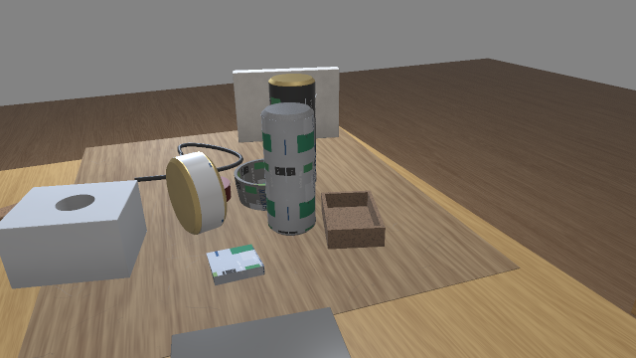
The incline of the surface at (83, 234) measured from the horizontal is 90 degrees.
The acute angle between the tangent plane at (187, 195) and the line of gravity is 2 degrees.
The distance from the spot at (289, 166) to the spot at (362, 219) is 114 millimetres.
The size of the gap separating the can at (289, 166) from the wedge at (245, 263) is 29 millimetres.
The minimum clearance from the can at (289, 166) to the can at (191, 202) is 42 millimetres.
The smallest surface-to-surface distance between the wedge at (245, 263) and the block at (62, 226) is 68 millimetres.
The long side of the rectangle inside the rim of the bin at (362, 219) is 78 millimetres.
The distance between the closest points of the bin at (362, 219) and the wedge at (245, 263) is 70 millimetres.
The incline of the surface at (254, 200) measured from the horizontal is 82 degrees.
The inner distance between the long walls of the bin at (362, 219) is 50 millimetres.
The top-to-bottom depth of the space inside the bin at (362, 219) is 19 millimetres.
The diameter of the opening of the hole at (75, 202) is 34 millimetres.
